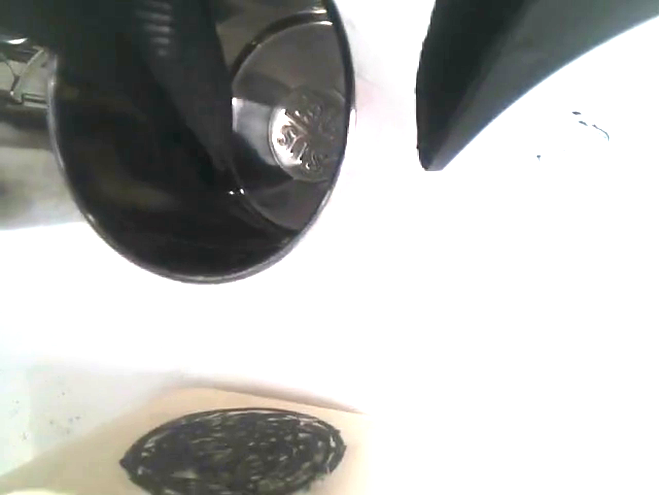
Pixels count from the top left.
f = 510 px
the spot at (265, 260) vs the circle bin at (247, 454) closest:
The spot at (265, 260).
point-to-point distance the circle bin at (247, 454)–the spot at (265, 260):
72 mm.
